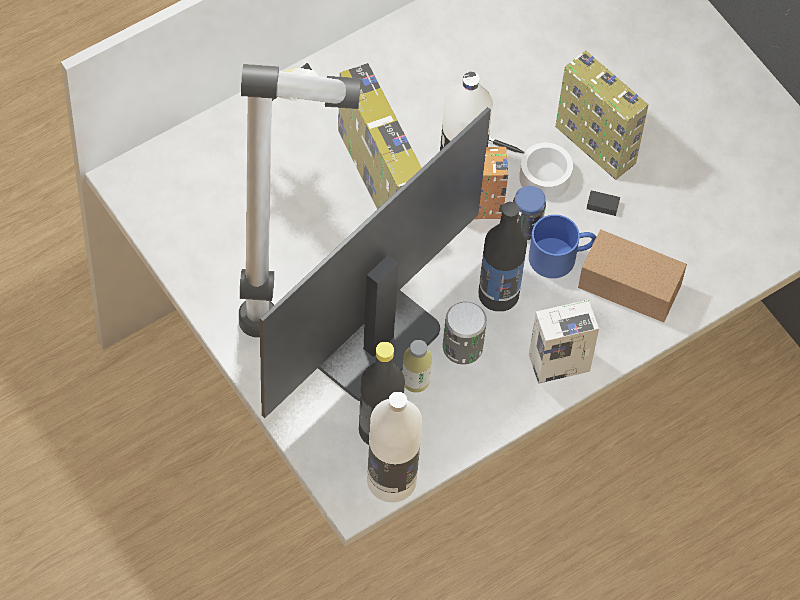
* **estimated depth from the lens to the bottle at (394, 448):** 14.7 ft
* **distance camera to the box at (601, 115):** 16.0 ft
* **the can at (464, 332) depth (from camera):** 15.5 ft
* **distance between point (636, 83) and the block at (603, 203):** 1.0 ft
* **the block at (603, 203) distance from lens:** 16.3 ft
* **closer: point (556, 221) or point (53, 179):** Point (556, 221)
